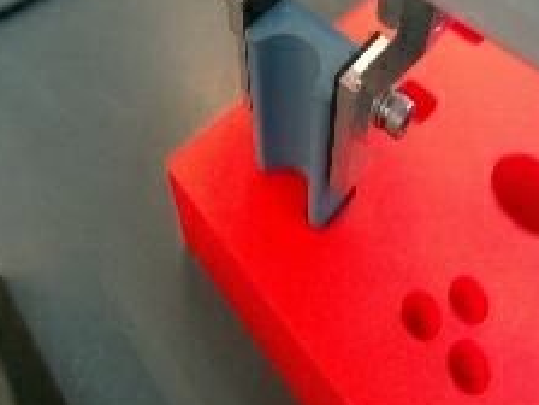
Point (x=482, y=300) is 1.9 in above the table.
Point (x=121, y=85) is 0.0 in above the table.
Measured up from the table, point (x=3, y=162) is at 0.0 in.
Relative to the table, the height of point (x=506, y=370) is 2.0 in.
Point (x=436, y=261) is 2.0 in above the table.
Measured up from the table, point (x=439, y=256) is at 2.0 in.
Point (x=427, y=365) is 2.0 in above the table.
